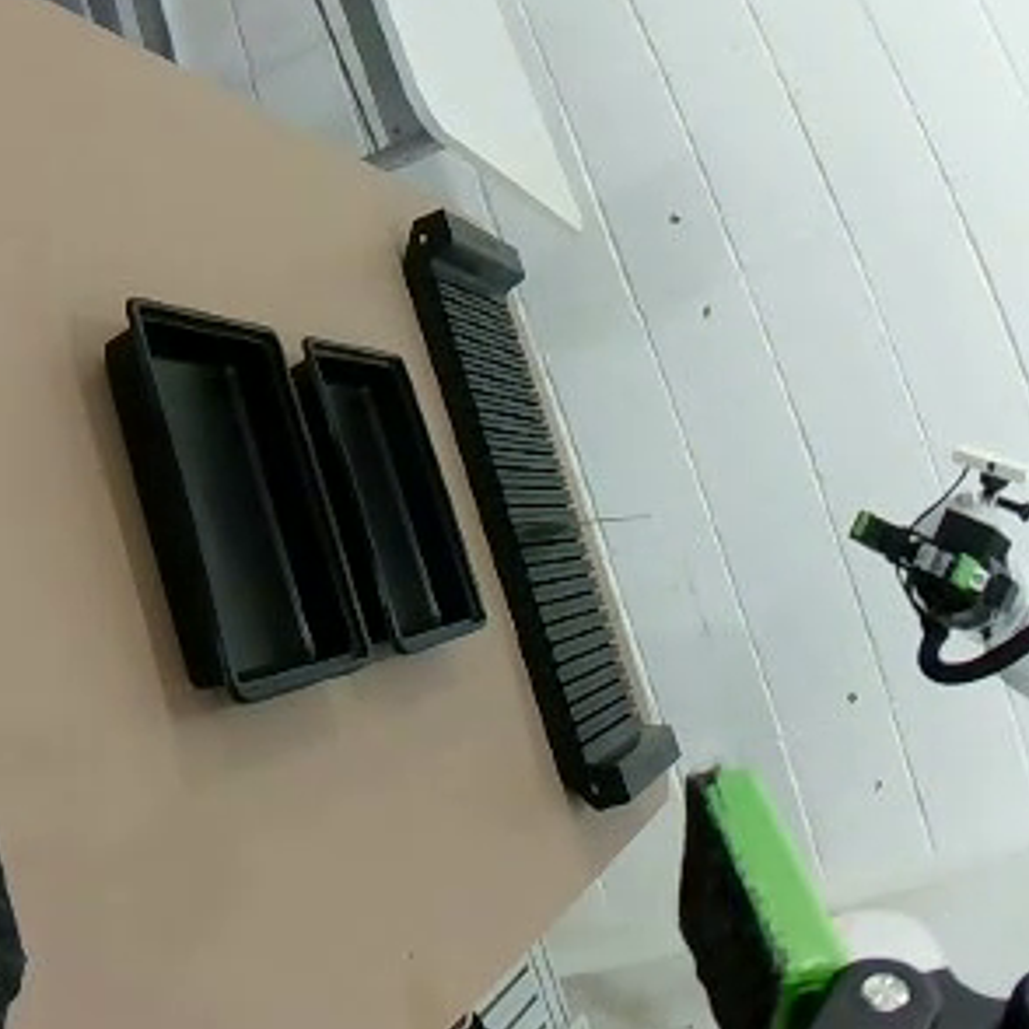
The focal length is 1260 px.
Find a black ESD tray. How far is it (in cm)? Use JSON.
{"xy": [250, 554], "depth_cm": 63.4}
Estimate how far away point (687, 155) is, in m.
2.081
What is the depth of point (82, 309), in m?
0.580
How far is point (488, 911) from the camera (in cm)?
72.6
